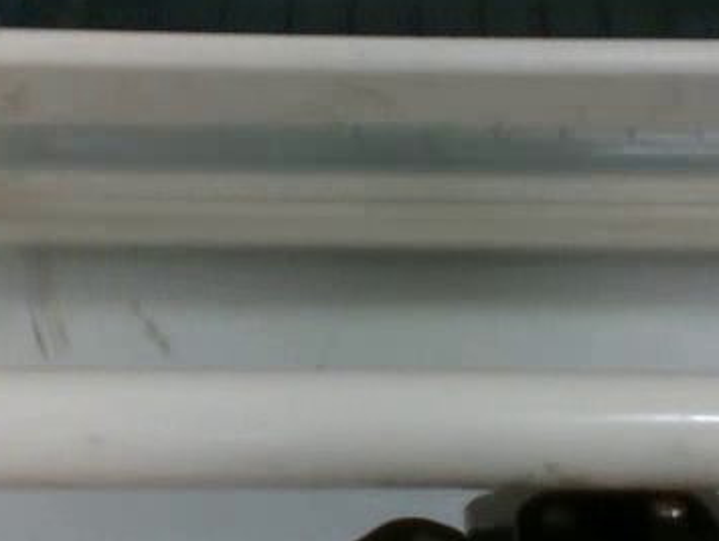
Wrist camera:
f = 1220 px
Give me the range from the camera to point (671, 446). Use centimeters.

15.2 cm.

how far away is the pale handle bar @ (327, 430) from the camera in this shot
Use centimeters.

14.9 cm.

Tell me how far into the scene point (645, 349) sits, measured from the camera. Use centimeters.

43.2 cm.

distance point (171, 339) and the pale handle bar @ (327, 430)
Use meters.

0.286 m.

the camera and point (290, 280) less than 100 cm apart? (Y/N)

Y.

